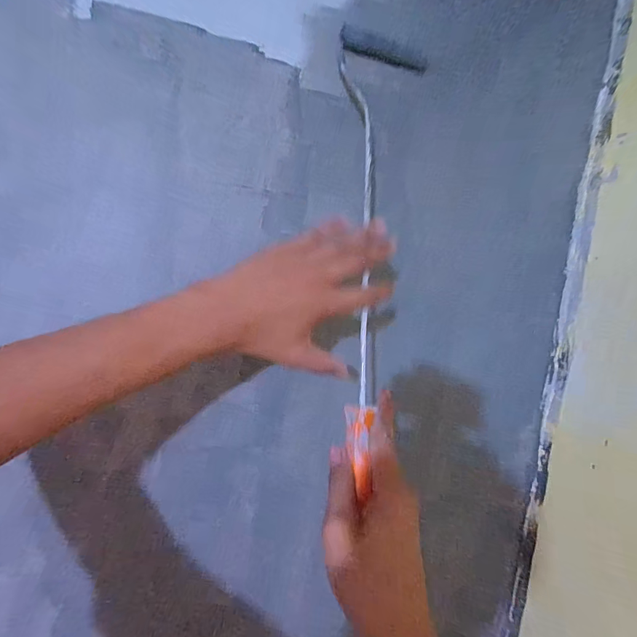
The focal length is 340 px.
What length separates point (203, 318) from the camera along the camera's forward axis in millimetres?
267

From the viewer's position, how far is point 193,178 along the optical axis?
1.272 feet

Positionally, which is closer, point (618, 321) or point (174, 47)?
point (174, 47)

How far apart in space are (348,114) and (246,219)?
181 mm

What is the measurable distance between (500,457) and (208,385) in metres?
0.49

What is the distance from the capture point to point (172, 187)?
1.250 ft

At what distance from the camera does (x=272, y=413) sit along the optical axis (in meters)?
0.45

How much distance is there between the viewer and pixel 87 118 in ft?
1.17

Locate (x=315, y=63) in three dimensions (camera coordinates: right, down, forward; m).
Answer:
(-0.004, -0.302, 0.407)

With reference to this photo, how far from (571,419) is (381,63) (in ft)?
1.90

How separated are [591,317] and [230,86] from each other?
0.61m

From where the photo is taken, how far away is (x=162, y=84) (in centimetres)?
37.0

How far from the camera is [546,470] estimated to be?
564 millimetres

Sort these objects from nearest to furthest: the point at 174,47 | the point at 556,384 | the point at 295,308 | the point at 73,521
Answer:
the point at 295,308 < the point at 174,47 < the point at 73,521 < the point at 556,384

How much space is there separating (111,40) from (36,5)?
0.214 ft

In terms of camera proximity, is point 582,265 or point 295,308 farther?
point 582,265

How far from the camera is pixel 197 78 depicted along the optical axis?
37.8 centimetres

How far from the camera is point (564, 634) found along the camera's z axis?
52.0 centimetres

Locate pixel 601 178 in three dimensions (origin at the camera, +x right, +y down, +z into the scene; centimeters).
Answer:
(42.0, -20.8, 51.1)

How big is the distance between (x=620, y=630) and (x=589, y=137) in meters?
0.69

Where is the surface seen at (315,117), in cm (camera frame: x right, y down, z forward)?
(-0.3, -24.2, 41.6)

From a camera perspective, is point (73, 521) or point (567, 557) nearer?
point (73, 521)

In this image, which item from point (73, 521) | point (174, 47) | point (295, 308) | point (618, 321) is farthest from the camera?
point (618, 321)
